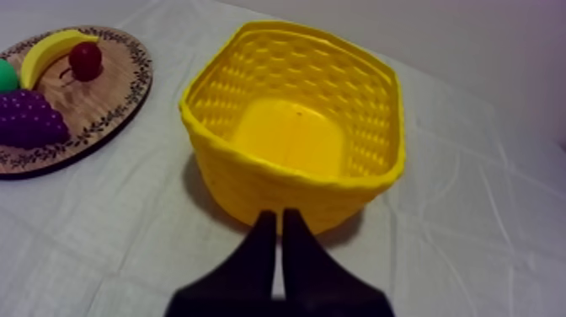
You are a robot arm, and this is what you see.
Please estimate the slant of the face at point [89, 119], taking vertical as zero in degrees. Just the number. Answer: 82
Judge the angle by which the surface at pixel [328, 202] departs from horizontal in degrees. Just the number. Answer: 84
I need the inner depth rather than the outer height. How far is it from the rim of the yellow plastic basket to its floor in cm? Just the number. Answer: 10.3
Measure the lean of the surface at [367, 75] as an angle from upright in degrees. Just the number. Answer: 4
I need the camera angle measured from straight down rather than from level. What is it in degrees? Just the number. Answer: 43
